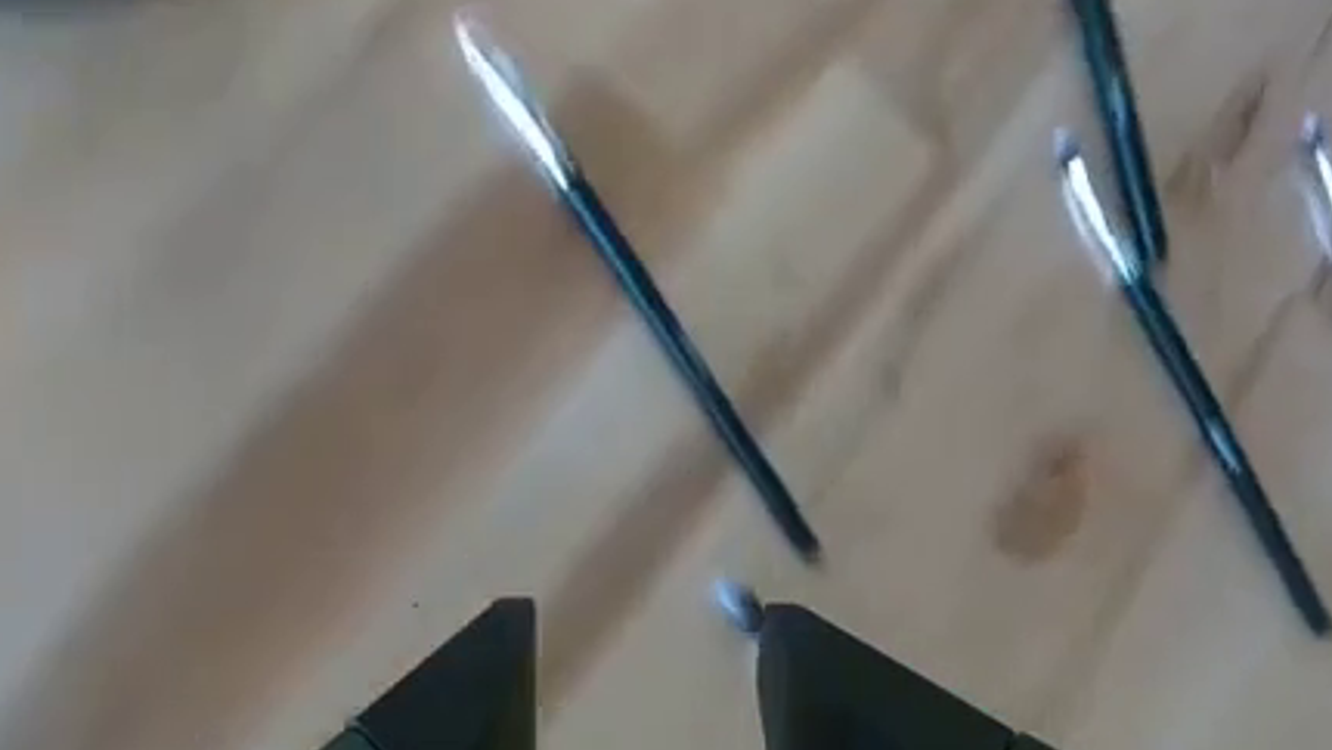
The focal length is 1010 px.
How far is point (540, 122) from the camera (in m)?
0.227
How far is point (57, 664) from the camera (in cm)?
19.1
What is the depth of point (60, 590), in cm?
19.3
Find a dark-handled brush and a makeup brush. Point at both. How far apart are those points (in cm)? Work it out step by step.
Dark-handled brush: at (1129, 268), depth ~ 25.5 cm
Makeup brush: at (487, 63), depth ~ 22.6 cm
Offset in the image plane ~ 16.6 cm
Depth offset = 25.5 - 22.6 = 2.9 cm
Straight-line distance = sqrt(offset in the image plane**2 + depth offset**2) = sqrt(16.6**2 + 2.9**2) = 16.9 cm
